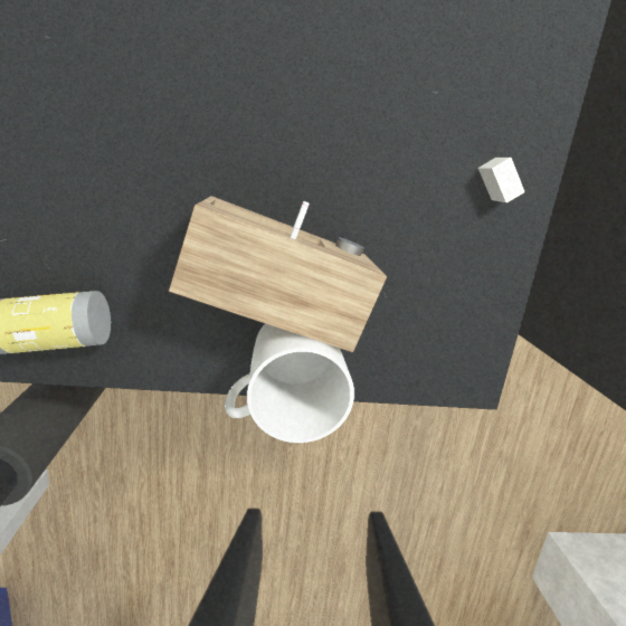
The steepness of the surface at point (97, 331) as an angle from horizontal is 89°.
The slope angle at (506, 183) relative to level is 1°.
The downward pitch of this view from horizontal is 70°.
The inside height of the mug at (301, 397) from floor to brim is 10.8 cm.
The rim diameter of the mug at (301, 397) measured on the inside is 9.3 cm.
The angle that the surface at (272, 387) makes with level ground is 88°.
